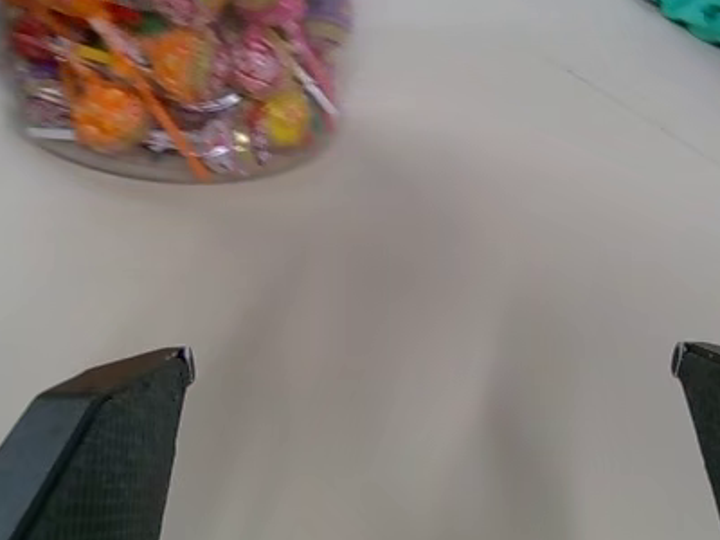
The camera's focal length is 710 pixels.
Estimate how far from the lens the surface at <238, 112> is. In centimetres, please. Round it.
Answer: It's roughly 24 cm from the lens.
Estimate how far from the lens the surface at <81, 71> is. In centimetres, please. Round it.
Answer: It's roughly 24 cm from the lens.
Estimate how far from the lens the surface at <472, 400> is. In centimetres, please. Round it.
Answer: It's roughly 18 cm from the lens.
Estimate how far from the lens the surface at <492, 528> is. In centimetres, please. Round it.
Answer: It's roughly 15 cm from the lens.
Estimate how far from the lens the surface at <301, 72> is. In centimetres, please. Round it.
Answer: It's roughly 25 cm from the lens.
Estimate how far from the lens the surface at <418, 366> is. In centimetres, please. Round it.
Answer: It's roughly 19 cm from the lens.
